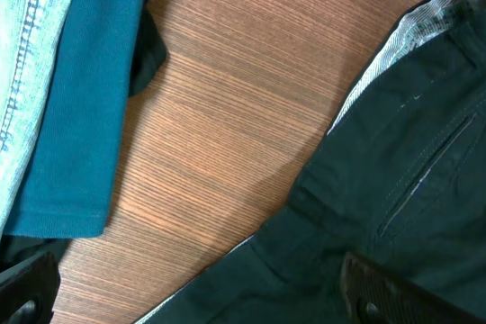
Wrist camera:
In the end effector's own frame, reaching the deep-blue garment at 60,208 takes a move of 101 millimetres left, 48 millimetres down and 101 millimetres forward.
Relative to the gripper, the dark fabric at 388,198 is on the right.
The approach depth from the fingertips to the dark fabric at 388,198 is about 148 millimetres.
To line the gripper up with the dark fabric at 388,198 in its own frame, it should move 167 millimetres right and 70 millimetres down.
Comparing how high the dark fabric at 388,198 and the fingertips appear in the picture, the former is higher.
